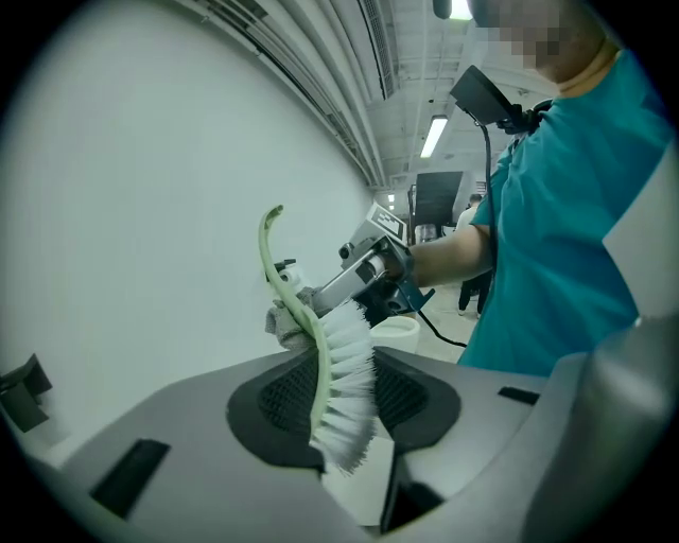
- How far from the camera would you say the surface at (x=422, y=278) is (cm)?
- 26.0 cm
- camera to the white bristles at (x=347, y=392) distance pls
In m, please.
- 0.100 m
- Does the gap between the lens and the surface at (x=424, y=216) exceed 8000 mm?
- no
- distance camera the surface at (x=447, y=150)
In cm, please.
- 239.2 cm
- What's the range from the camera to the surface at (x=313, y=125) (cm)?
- 129.9 cm
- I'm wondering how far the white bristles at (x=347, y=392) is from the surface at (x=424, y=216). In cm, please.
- 592.4 cm
